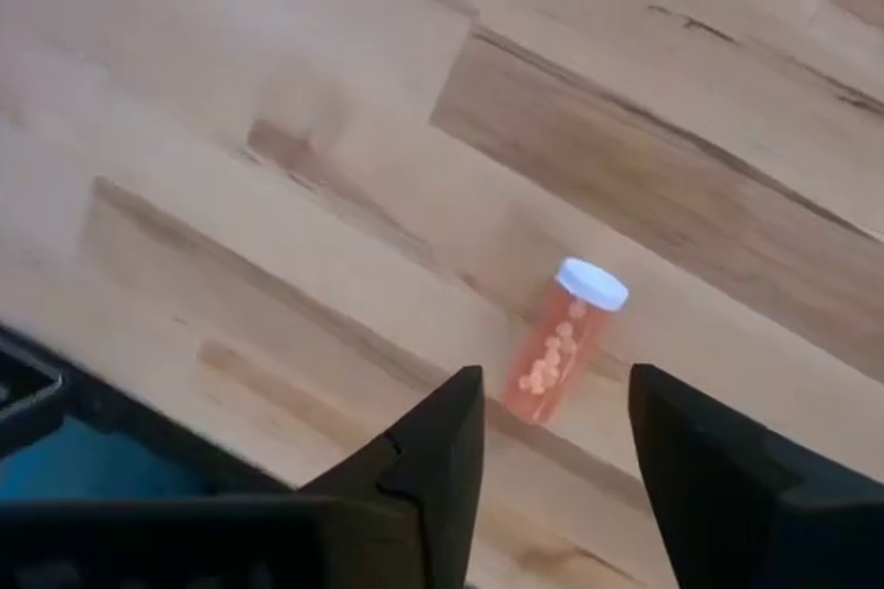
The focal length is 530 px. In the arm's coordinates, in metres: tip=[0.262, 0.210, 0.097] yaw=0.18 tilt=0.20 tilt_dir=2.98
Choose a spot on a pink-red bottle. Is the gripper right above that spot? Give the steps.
Pink-red bottle: pixel (557, 347)
Going straight down, the gripper lands at: (592, 267)
Offset right in the picture ≈ -0.014 m
Offset up in the picture ≈ -0.035 m
Picture right, in the arm's axes = (cos(yaw), sin(yaw)) = (cos(0.18), sin(0.18)) = (0.984, 0.179)
Picture up, in the arm's axes = (-sin(yaw), cos(yaw)) = (-0.179, 0.984)
Move = offset right × picture right + offset up × picture up = -0.014 × (0.984, 0.179) + (-0.035) × (-0.179, 0.984) = (-0.008, -0.037) m
Goal = tip + move = (0.262, 0.210) + (-0.008, -0.037) = (0.254, 0.173) m
Length of the move = √((-0.008)² + (-0.037)²) = 0.038 m
Lined up (within 0.02 m)? 0.038 ≥ 0.02, so no
